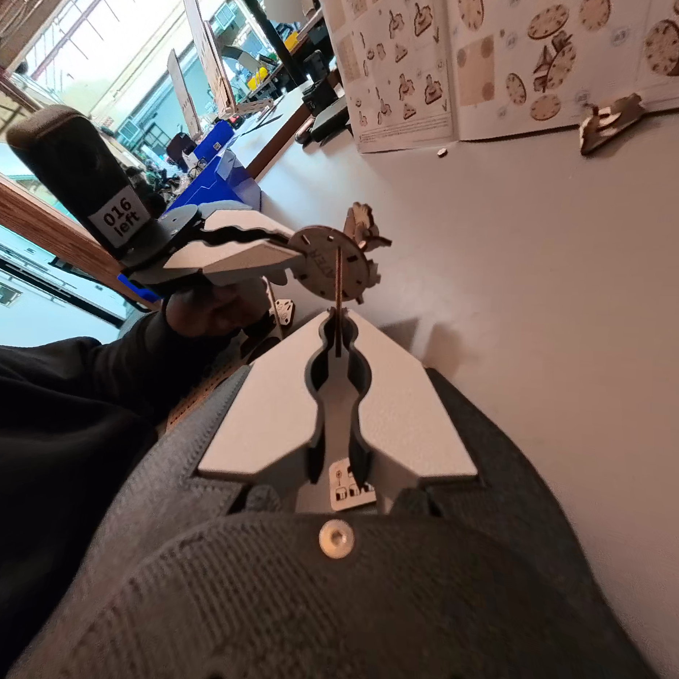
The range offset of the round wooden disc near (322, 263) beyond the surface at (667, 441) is 2.8 inches.
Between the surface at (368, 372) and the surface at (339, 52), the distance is 16.7 inches.
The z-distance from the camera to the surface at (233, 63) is 160.6 inches.
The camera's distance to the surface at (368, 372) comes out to 3.7 inches.
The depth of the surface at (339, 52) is 13.3 inches.
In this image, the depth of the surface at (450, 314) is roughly 7.1 inches.
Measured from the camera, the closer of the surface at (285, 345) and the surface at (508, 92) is the surface at (285, 345).
